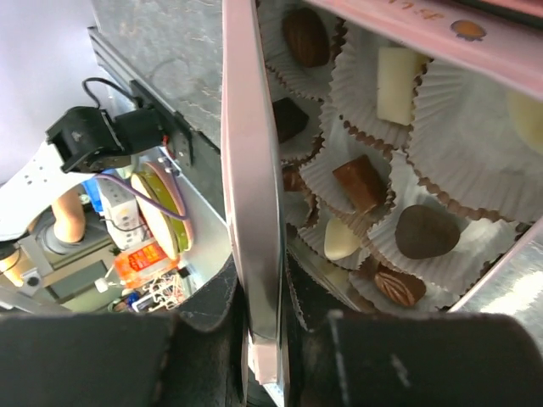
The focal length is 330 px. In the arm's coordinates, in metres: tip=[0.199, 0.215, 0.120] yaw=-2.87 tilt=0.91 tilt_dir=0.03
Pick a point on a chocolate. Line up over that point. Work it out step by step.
Chocolate: pixel (427, 232)
Where the gripper would land: (391, 175)
Offset right in the image ~ 0.029 m
Offset up in the image ~ -0.026 m
Image right, in the arm's axes = (cos(yaw), sin(yaw)) = (cos(-2.87), sin(-2.87)) = (-0.963, -0.268)
Image up, in the arm's axes = (-sin(yaw), cos(yaw)) = (0.268, -0.963)
Move = offset right * image right + offset up * image up = 0.029 * (-0.963, -0.268) + (-0.026) * (0.268, -0.963) = (-0.035, 0.017) m
Goal = tip + move = (0.199, 0.215) + (-0.035, 0.017) = (0.164, 0.232) m
Length of the move = sqrt((-0.035)**2 + 0.017**2) = 0.039 m
Already lined up (within 0.02 m)? 0.039 >= 0.02, so no
